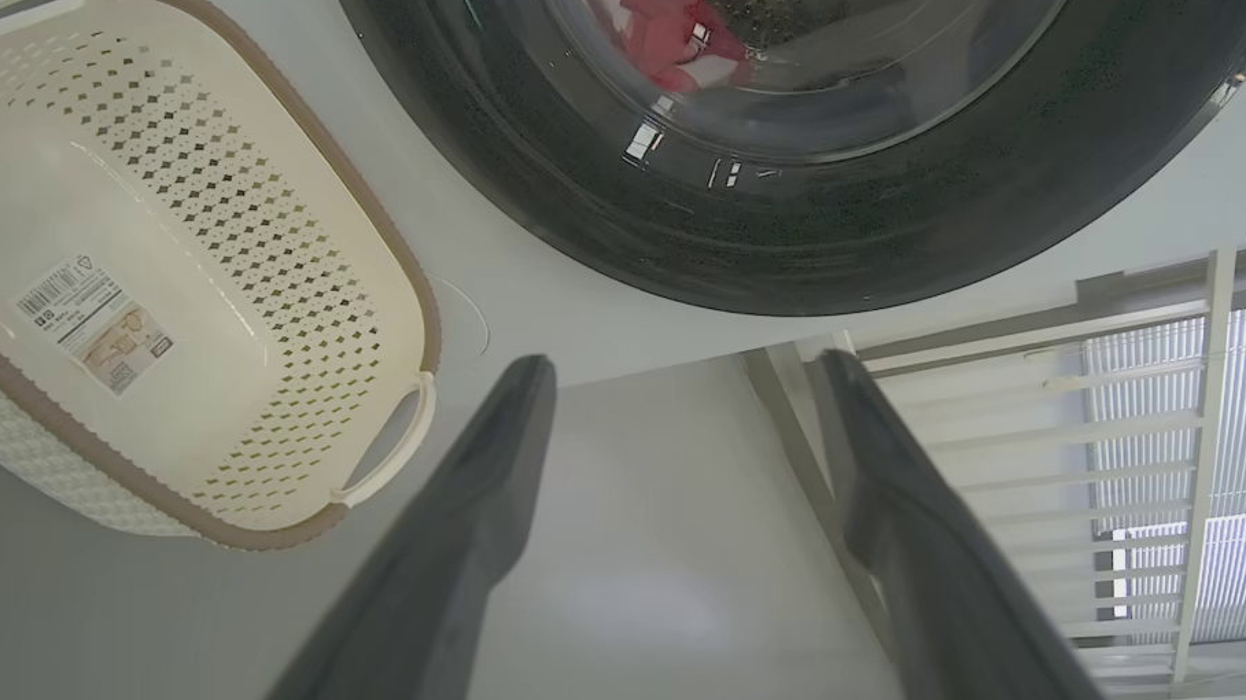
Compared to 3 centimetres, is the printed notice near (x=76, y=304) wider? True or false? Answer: true
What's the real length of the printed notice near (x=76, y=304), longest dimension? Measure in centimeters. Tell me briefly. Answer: Estimated 8.2 centimetres.
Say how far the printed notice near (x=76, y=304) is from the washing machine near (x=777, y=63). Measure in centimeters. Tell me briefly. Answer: Somewhere around 48.5 centimetres.
